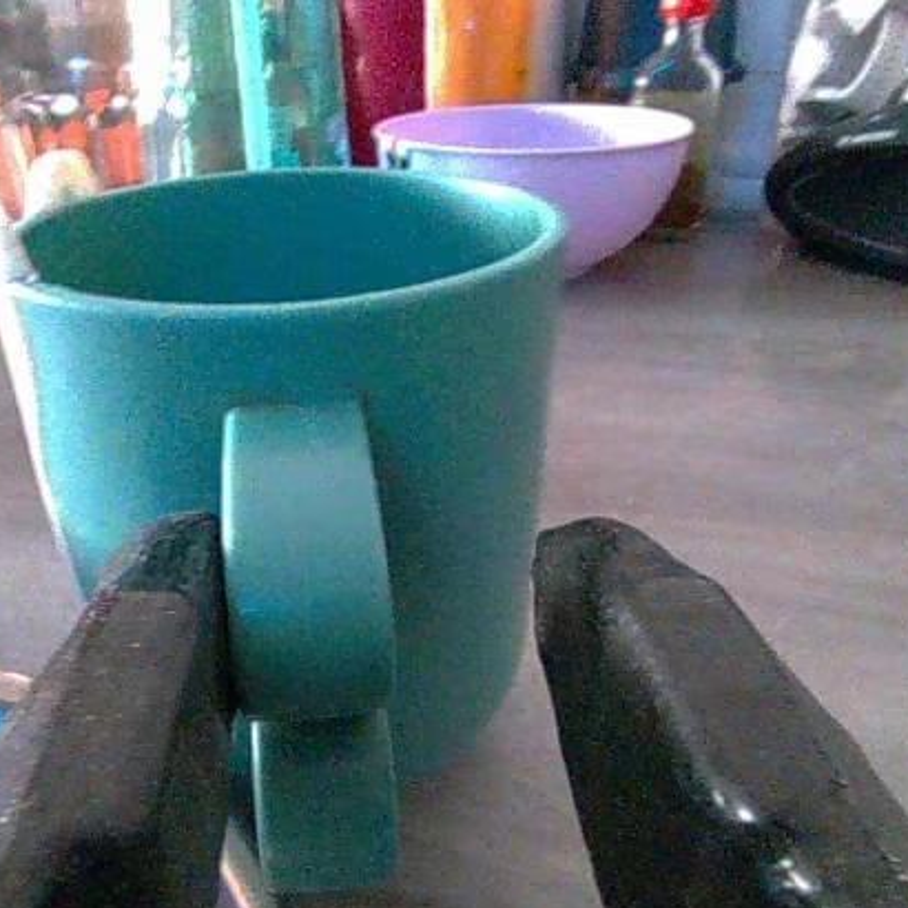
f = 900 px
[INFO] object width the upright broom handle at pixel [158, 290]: No upright broom handle in view.
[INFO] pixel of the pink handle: Pink handle not found.
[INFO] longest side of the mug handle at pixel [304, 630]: 6.1 cm.
